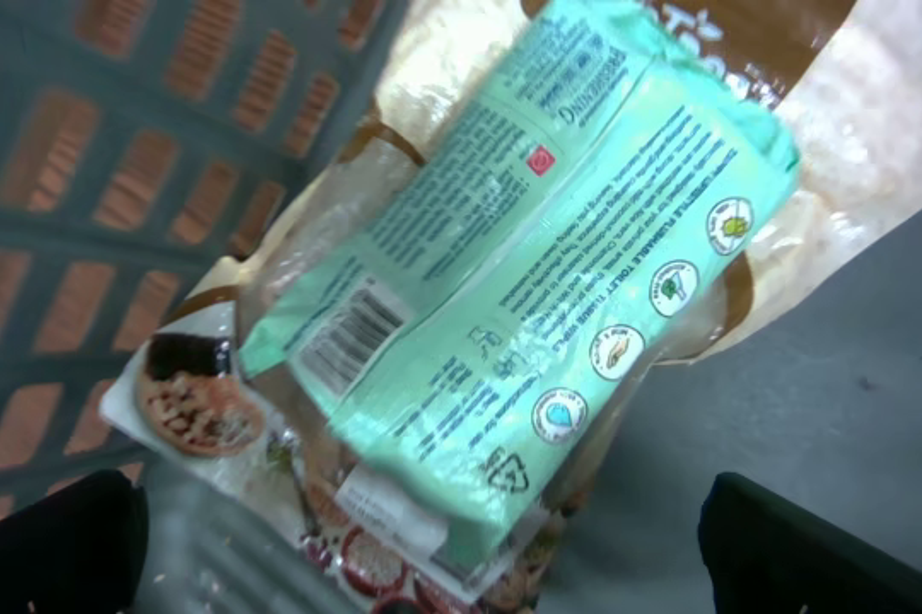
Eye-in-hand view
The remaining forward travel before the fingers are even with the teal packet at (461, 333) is 3.9 centimeters.
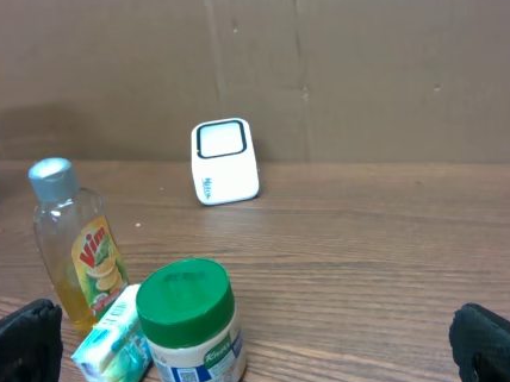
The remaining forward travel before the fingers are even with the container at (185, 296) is 13.1 centimeters.
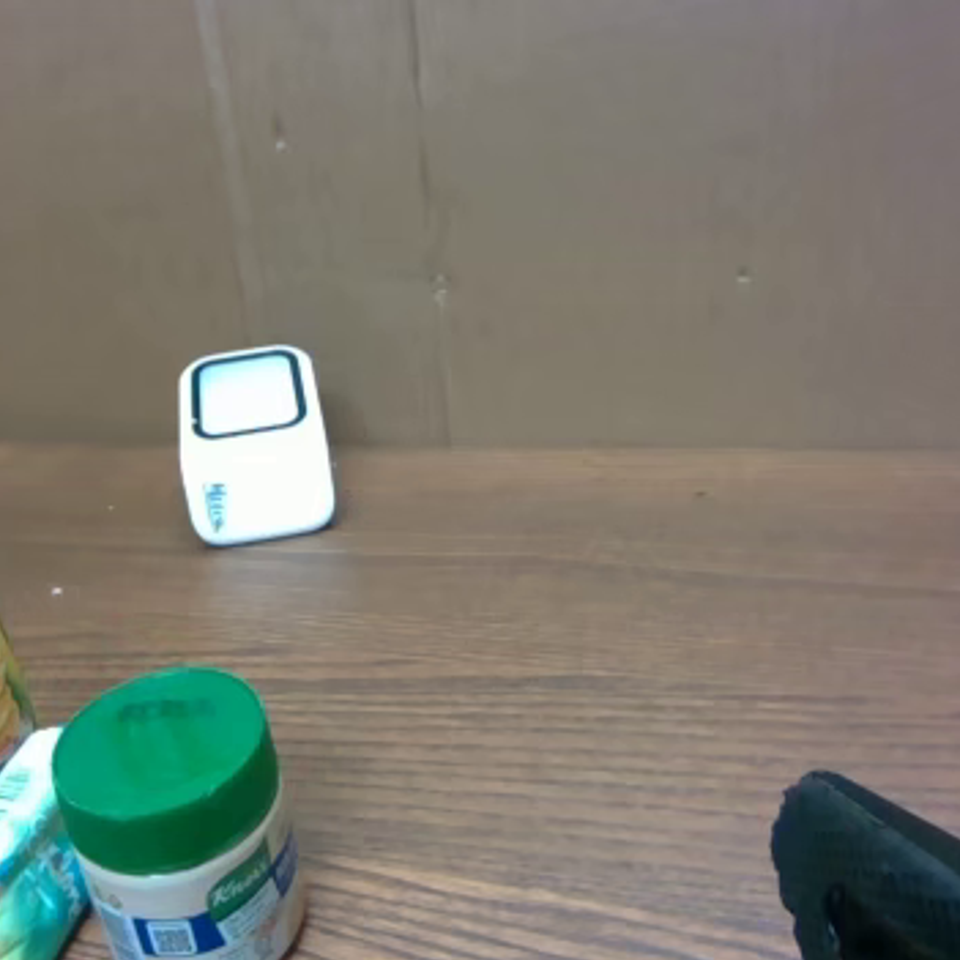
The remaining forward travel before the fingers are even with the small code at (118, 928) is 11.5 centimeters.
